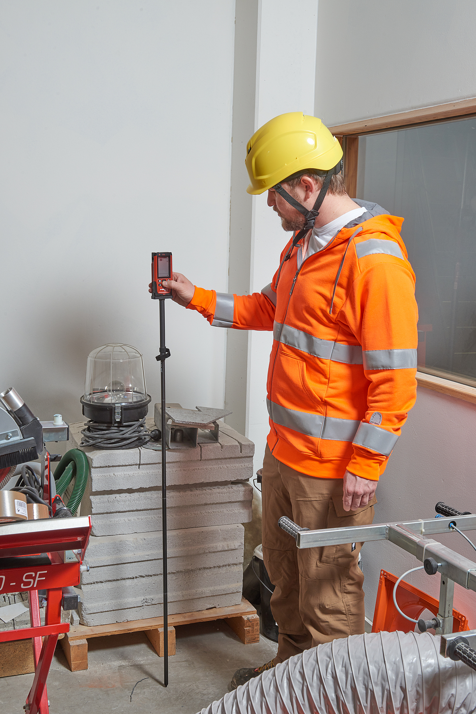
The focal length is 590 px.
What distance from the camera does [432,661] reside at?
1251mm

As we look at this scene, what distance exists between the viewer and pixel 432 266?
7.47 ft

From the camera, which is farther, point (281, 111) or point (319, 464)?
point (281, 111)

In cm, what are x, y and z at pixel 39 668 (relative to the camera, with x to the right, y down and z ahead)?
(-53, 83, 157)

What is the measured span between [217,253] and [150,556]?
62.8 inches

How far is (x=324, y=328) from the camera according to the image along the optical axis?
5.83 ft

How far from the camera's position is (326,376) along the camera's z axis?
1.78m

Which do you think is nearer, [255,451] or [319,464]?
[319,464]

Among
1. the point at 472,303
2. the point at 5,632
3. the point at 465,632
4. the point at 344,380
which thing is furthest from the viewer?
the point at 472,303

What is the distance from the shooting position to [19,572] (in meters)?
1.22

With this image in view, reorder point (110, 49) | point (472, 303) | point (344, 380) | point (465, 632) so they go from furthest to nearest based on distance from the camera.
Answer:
point (110, 49), point (472, 303), point (344, 380), point (465, 632)

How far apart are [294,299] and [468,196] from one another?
0.76 meters

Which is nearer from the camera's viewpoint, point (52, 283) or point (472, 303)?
point (472, 303)

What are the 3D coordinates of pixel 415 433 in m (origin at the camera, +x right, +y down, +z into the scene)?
(0.68, 0.30, 2.26)

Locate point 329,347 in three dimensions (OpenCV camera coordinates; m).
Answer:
(0.28, -0.03, 1.77)

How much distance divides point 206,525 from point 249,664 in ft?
1.89

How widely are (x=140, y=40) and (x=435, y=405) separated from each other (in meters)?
2.19

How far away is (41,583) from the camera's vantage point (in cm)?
125

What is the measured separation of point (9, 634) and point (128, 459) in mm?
1068

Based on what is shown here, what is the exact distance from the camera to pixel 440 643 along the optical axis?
1.04 meters

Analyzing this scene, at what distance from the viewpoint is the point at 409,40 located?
216cm

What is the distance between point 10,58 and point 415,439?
7.86 feet

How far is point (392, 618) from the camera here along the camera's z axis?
2082 millimetres
